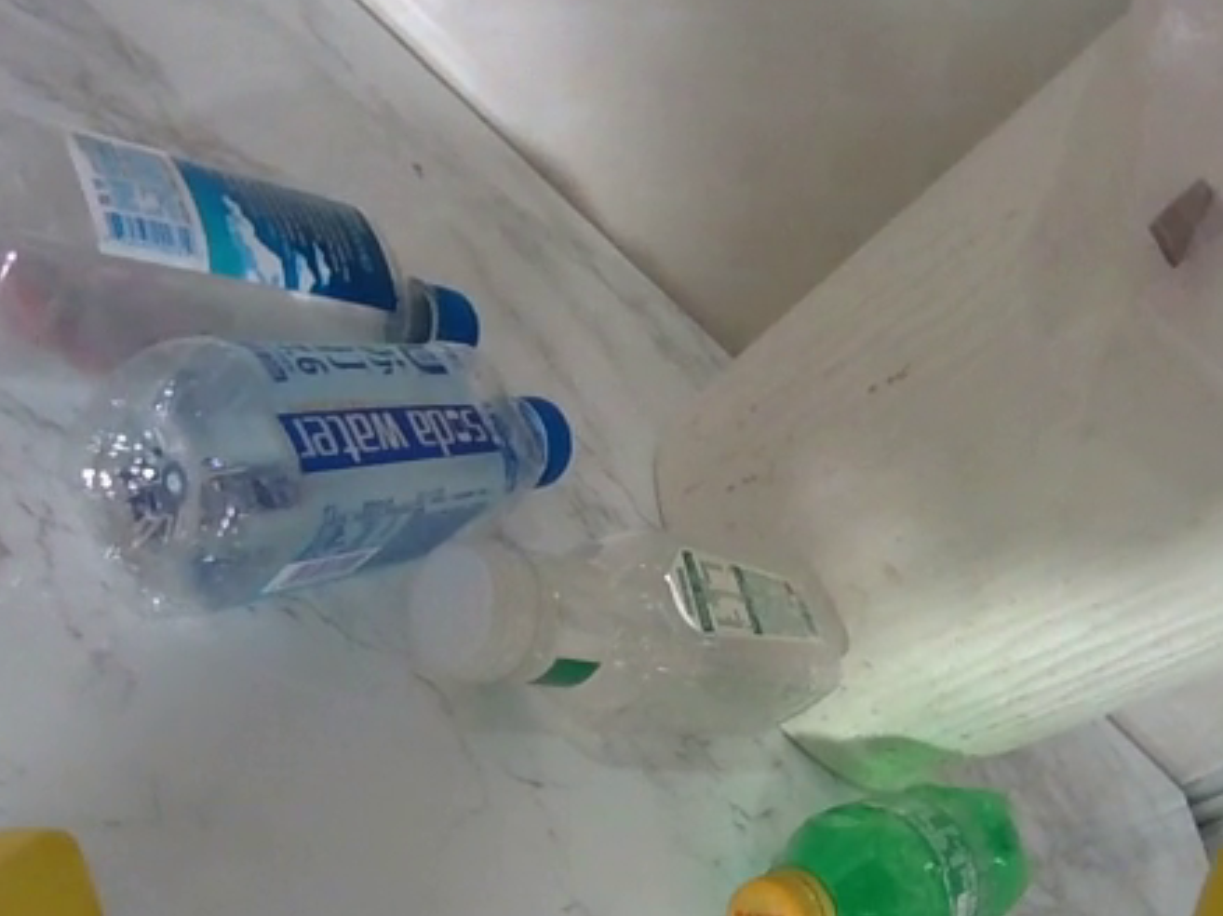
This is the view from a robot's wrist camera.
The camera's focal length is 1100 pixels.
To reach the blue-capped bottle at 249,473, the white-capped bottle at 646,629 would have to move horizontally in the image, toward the left.
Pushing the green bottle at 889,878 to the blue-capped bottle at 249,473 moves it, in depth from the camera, closer
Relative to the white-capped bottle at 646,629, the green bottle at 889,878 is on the right in the image.
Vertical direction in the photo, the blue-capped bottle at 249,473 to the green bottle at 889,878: down.
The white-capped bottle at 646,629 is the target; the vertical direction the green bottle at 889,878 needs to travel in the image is up.
